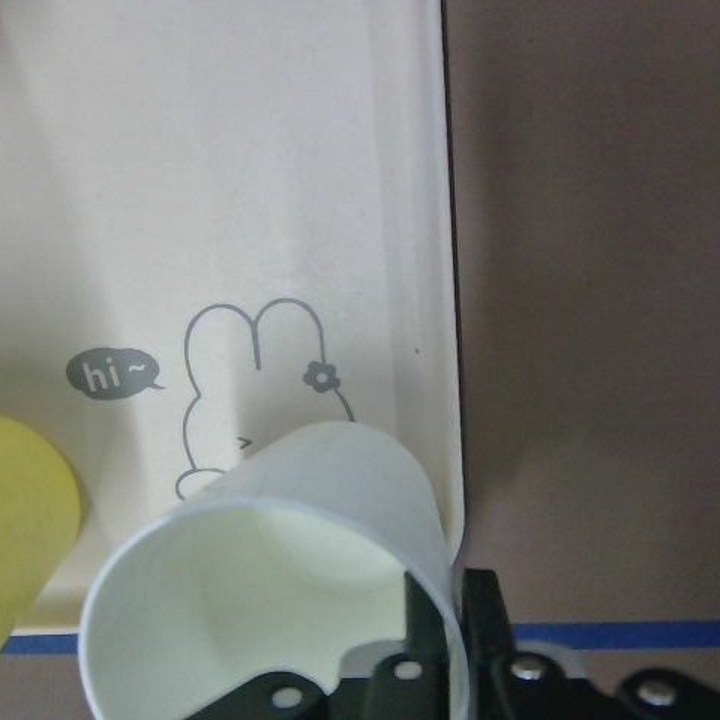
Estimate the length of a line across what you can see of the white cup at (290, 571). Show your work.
Actual size ≈ 7.9 cm
Edges: (101, 571), (449, 571)
Apparent size = 449 - 101 = 348 px
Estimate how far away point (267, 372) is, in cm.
20.9
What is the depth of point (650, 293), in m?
0.202
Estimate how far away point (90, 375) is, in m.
0.211
